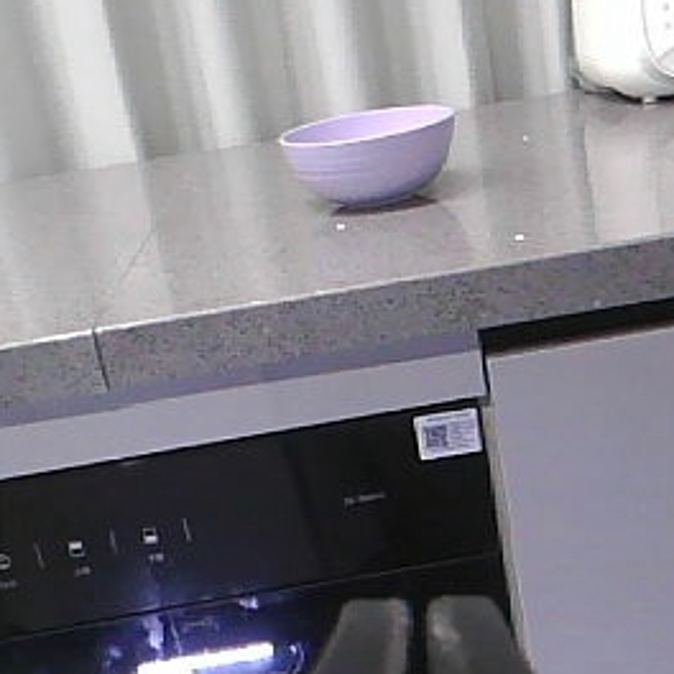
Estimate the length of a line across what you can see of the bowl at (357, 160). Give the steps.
Real size ≈ 11.7 cm
Edges: (295, 173), (450, 142)
Size in the image = √((450 − 295)² + (173 − 142)²) = 158 px
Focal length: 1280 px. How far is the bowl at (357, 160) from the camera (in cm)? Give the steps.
Depth = focal length × real size / size in the image = 1280 × 11.7 / 158 = 94.8 cm
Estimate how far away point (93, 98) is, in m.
1.364
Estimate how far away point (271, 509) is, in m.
0.827
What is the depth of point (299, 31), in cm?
136.9
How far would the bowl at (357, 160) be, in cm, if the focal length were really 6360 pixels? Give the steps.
Depth = focal length × real size / size in the image = 6360 × 11.7 / 158 = 471.0 cm
